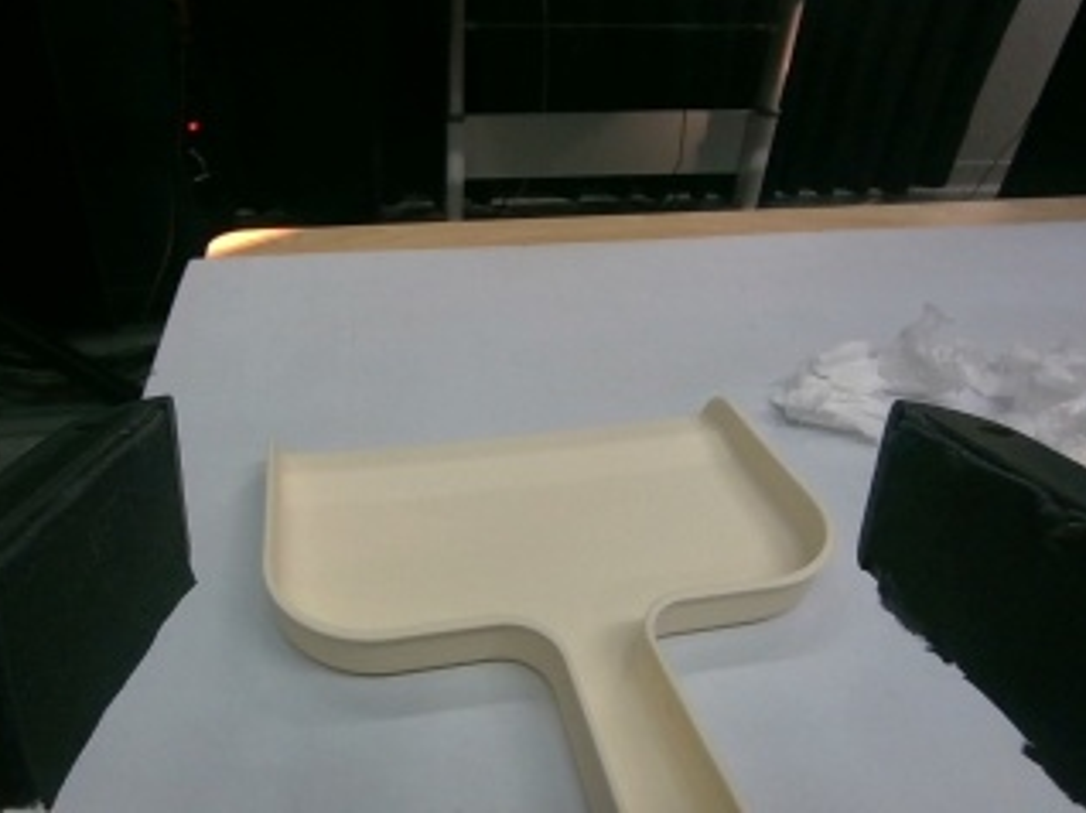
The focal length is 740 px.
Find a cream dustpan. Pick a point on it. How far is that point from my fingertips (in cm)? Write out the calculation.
Where the fingertips would meet: pixel (521, 446), depth ≈ 11.2 cm
Cream dustpan: pixel (541, 548), depth ≈ 24.1 cm
Forward = object depth - fingertip depth = 24.1 - 11.2 = 12.9 cm
Right of the fingertips ≈ 1.9 cm
Down from the fingertips ≈ 4.1 cm
Straight-line distance = √(forward² + right² + down²) = √(12.9² + 1.9² + 4.1²) = 13.7 cm
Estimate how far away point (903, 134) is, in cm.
218.5
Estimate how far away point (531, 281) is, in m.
0.413
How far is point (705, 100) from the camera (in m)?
1.731
